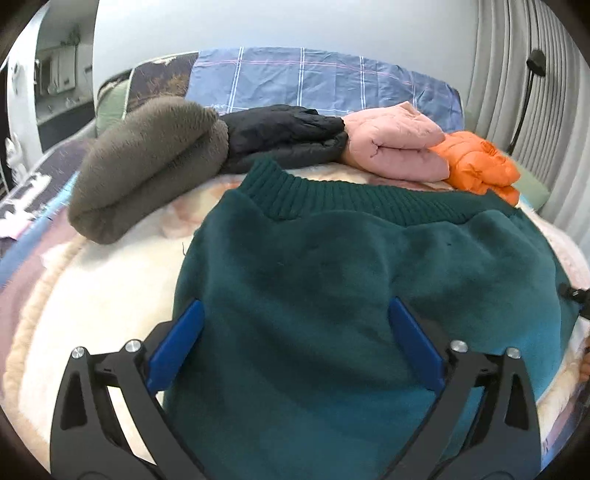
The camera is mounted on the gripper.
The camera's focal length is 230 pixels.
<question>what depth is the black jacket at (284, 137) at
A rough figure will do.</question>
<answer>0.33 meters</answer>
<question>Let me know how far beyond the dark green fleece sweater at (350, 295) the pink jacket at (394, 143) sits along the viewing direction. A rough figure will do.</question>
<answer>0.22 meters</answer>
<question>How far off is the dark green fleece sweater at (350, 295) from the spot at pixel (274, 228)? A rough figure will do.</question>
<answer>0.07 meters</answer>
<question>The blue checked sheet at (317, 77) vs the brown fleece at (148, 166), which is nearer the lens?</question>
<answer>The brown fleece</answer>
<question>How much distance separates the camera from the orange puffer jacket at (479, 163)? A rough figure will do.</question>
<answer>0.33 meters</answer>
